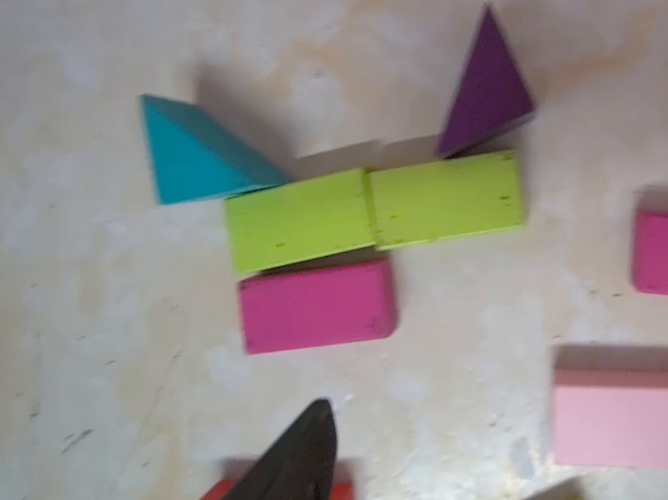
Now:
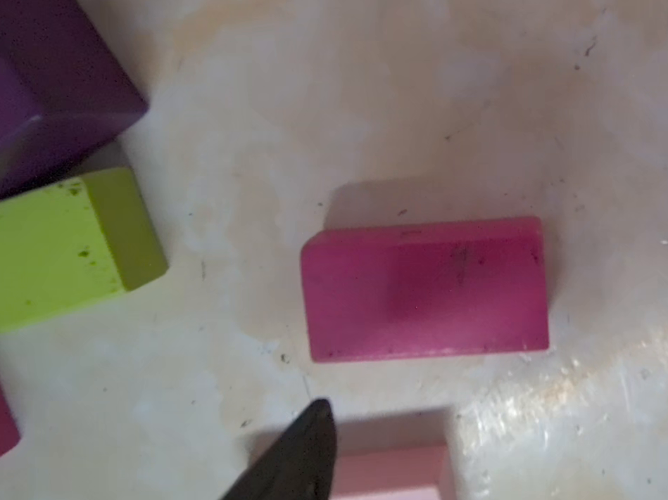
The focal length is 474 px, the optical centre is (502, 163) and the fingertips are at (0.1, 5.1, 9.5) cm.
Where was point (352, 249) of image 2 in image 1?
out of view
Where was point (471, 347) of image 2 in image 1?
out of view
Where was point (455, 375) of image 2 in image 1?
out of view
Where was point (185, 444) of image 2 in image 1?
[512, 345]
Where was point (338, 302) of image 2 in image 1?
[661, 253]
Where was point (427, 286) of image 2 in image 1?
out of view
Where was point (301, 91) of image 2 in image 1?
[636, 117]
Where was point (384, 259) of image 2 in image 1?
out of view
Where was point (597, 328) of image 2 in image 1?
out of view
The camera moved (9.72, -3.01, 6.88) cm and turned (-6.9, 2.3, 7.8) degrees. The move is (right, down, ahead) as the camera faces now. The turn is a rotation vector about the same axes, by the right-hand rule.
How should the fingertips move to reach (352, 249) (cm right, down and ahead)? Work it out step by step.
In image 1: out of view, so can't triangulate
Depth ≈ 11.7 cm
Right of the camera = (x - centre x) * depth / focal length = (352 - 502) * 11.7 / 474 = -3.7 cm
Down from the camera = (y - centre y) * depth / focal length = (249 - 163) * 11.7 / 474 = 2.1 cm
From the fingertips = (right, down, depth) - fingertips = (-3.7, 2.1, 11.7) - (0.1, 5.1, 9.5) = (-3.8, -3.0, 2.2) cm
Between the fingers? no
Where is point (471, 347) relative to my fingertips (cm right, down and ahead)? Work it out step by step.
In image 1: out of view, so can't triangulate
Depth ≈ 11.9 cm
Right of the camera ≈ -0.8 cm
Down from the camera ≈ 4.3 cm
From the fingertips = (right, down, depth) - fingertips = (-0.8, 4.3, 11.9) - (0.1, 5.1, 9.5) = (-0.9, -0.8, 2.4) cm
Between the fingers? no
